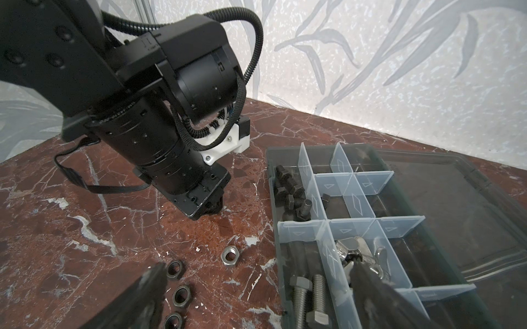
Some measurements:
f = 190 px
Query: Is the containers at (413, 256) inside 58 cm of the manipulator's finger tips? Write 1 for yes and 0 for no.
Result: 1
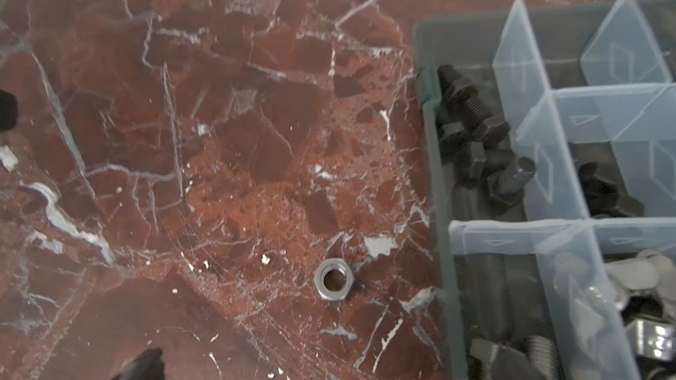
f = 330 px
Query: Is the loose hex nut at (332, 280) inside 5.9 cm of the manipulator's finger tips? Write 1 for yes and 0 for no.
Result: 0
